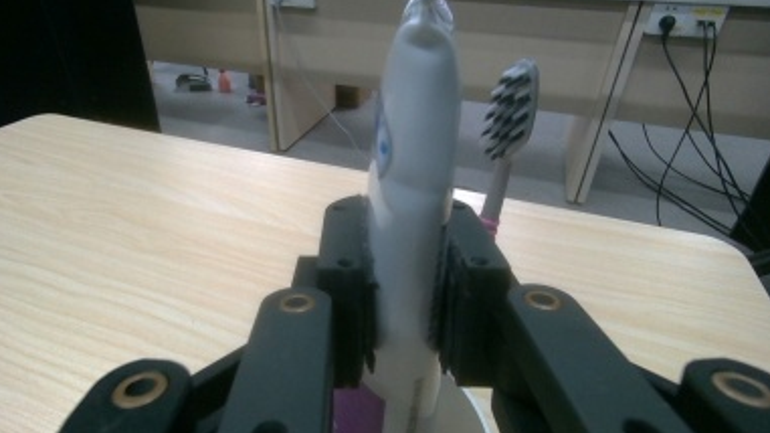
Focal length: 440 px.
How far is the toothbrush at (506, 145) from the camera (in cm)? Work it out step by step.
True size ≈ 1.2 cm
Opposite edges: (482, 140), (520, 148)
Apparent size = sqrt((520 - 482)^2 + (148 - 140)^2) = 39 px
Depth = focal length * true size / apparent size = 440 * 1.2 / 39 = 13.5 cm
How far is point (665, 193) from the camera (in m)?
1.666
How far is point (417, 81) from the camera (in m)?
0.068
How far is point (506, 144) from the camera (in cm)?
13.9
